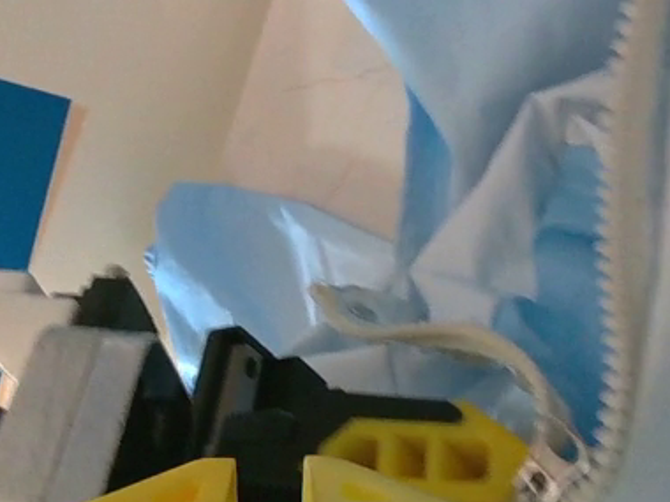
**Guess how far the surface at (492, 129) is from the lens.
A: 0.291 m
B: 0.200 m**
A

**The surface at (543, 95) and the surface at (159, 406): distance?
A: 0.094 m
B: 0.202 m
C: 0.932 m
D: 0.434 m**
B

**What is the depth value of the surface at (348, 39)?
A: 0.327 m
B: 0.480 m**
B

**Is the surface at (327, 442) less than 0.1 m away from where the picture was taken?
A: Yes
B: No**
B

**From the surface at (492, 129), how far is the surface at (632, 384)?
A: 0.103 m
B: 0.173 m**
B

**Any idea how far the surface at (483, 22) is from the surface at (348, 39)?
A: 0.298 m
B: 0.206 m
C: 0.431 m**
B

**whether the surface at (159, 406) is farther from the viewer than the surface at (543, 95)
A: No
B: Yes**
A

